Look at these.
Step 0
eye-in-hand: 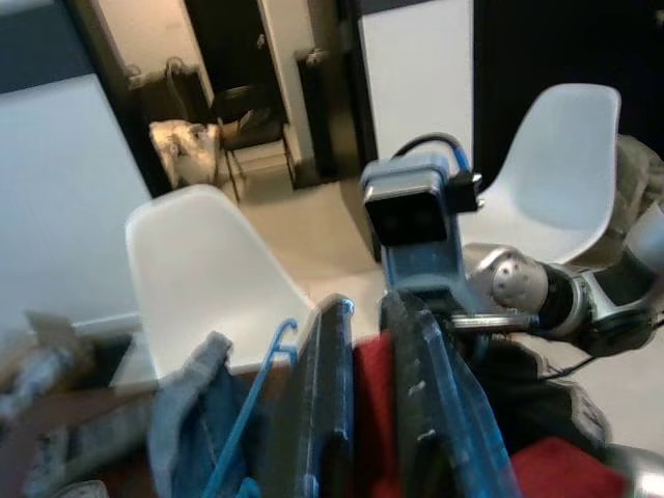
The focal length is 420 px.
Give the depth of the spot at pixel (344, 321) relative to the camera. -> Around 91 mm
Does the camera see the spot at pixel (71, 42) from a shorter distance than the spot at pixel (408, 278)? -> No
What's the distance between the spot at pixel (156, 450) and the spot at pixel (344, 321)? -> Around 399 mm
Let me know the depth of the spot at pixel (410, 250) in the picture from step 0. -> Around 250 mm
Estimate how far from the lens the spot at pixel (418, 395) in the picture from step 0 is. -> Around 69 mm
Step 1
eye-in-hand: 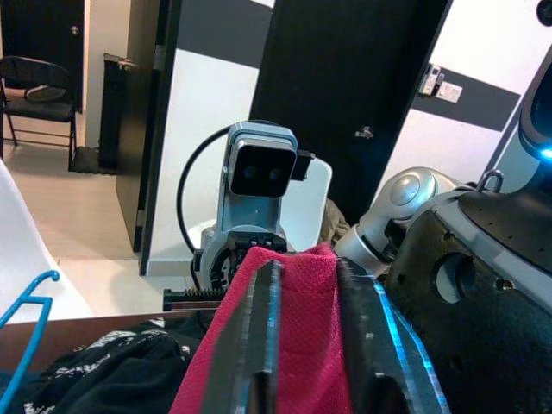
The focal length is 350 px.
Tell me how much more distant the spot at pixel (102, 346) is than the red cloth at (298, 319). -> Around 259 mm
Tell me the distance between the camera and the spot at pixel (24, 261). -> Around 789 mm
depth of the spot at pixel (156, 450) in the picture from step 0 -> Around 403 mm
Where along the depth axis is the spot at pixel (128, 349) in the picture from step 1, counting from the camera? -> Around 321 mm
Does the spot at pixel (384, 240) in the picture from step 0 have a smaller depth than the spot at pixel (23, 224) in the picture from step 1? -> Yes
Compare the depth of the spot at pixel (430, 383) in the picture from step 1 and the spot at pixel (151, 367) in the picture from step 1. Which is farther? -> The spot at pixel (151, 367) in the picture from step 1
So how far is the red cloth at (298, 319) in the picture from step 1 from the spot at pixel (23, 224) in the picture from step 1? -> Around 880 mm
